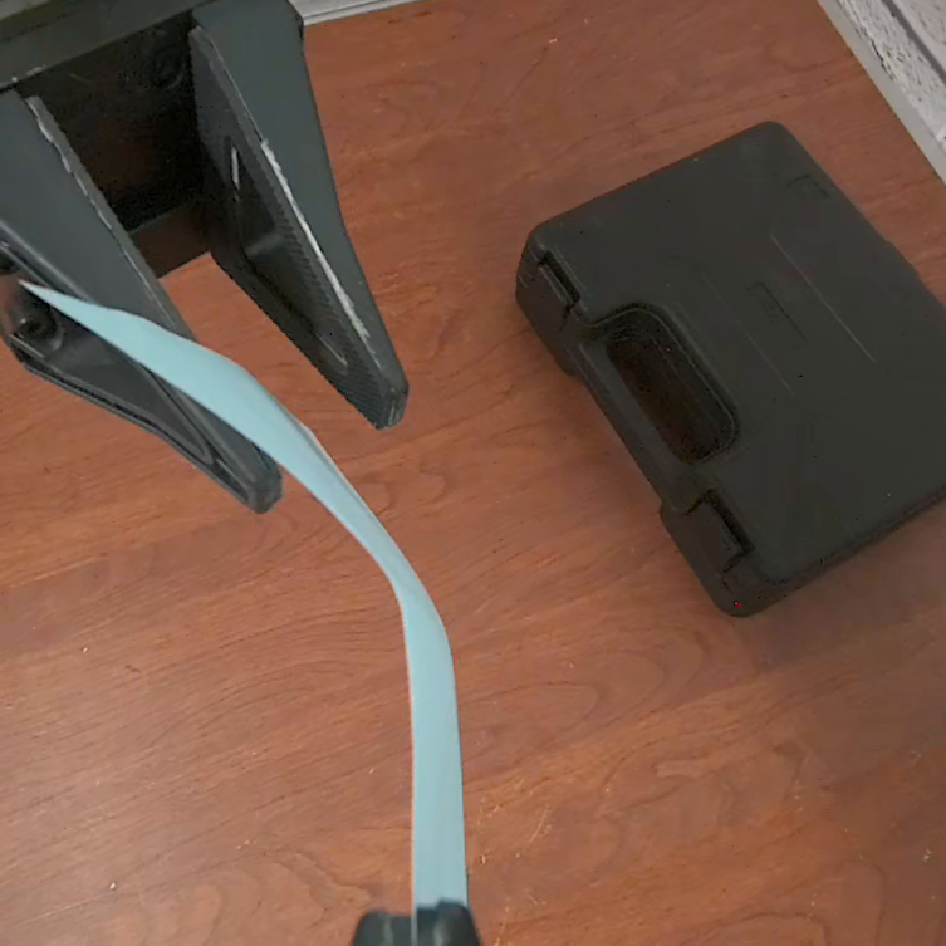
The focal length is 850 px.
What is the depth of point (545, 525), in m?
0.48
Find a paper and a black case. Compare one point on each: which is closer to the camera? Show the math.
Paper: at (170, 354), depth ~ 14.7 cm
Black case: at (805, 402), depth ~ 44.0 cm
Comparison: 14.7 < 44.0
Closer: paper
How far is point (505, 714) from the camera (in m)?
0.45
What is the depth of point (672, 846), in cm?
42.3
